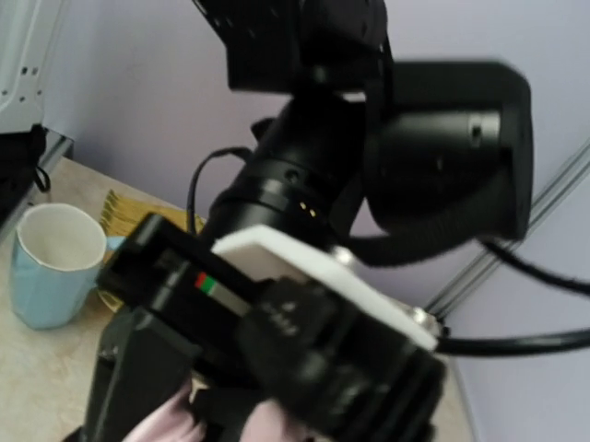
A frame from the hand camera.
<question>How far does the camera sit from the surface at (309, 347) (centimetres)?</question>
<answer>The depth is 7.8 cm.</answer>
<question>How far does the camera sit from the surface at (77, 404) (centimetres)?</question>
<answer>The depth is 39.9 cm.</answer>
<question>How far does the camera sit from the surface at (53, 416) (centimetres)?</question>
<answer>The depth is 37.9 cm.</answer>
